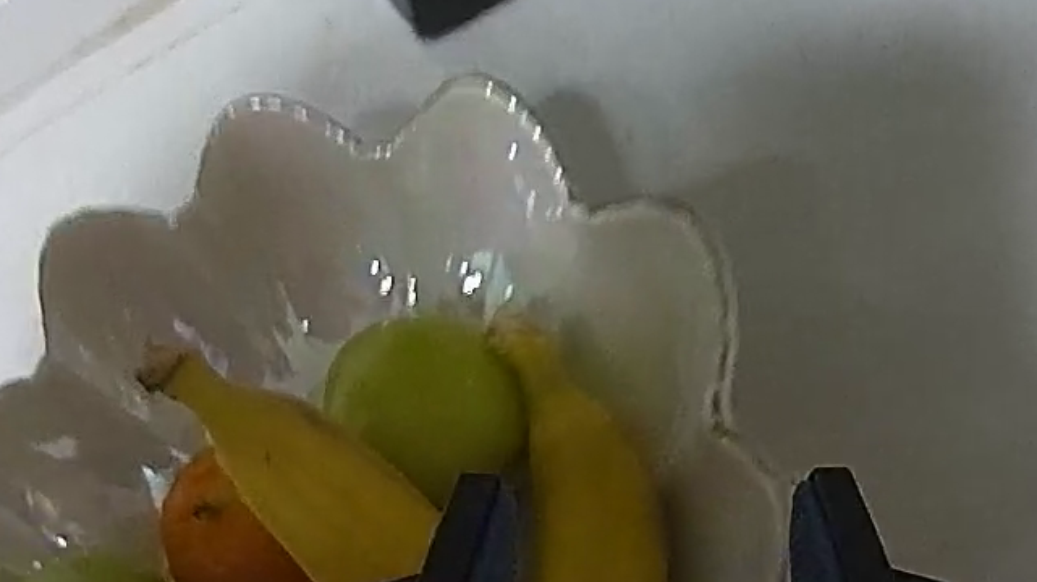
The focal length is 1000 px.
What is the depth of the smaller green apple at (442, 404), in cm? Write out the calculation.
Actual size ~ 4.2 cm
Edges: (358, 334), (518, 466)
Size in pixels = sqrt((518 - 358)**2 + (466 - 334)**2) = 207 px
Depth = focal length * actual size / size in pixels = 1000 * 4.2 / 207 = 20.3 cm
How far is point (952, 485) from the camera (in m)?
0.209
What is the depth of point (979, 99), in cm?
26.0
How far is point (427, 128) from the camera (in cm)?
21.5
